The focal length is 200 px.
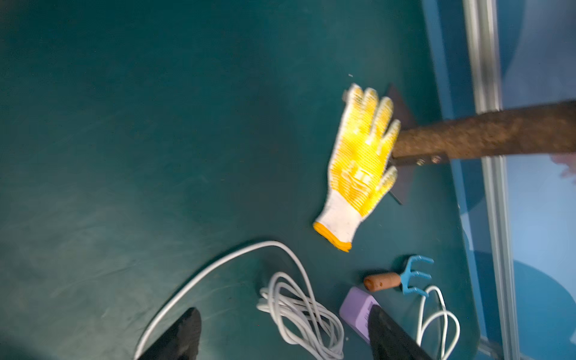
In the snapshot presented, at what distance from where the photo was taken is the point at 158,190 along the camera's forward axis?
175 mm

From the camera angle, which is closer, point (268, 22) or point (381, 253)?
point (268, 22)

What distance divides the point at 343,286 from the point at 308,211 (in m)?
0.13

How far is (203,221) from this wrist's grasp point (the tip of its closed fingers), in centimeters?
13.1

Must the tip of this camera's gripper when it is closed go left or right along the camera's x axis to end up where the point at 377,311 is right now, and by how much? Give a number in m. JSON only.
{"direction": "right", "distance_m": 0.040}

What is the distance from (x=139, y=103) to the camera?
165 millimetres

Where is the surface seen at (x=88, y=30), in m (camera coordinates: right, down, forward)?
(-0.142, -0.113, 0.147)

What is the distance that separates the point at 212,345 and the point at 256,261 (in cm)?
8.8

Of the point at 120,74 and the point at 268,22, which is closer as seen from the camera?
the point at 120,74

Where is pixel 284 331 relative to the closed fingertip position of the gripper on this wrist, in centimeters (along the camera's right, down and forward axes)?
(0.0, 7.5, 10.4)

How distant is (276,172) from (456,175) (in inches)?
19.78

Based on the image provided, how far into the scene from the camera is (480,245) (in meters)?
0.55

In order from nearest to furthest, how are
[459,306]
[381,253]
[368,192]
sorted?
[368,192] → [381,253] → [459,306]

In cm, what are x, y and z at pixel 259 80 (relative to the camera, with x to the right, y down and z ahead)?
(-2.7, -11.6, 21.7)

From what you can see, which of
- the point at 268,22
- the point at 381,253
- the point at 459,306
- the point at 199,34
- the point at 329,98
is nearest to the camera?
the point at 199,34

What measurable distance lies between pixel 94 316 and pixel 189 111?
0.17m

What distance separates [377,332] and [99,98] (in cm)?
22.5

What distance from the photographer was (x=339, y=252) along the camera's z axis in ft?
0.97

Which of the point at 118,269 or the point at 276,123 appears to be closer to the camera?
the point at 118,269

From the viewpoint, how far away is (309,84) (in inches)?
9.86

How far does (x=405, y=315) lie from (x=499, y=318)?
0.42 metres

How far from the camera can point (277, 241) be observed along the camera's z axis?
0.24 meters

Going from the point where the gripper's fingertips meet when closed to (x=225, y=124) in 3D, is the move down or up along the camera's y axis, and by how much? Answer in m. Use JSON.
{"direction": "up", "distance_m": 0.117}

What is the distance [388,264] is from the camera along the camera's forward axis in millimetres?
366

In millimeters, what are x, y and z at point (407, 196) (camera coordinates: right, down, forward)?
(235, 1, 385)

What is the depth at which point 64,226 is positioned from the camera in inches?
5.76

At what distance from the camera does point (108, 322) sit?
163mm
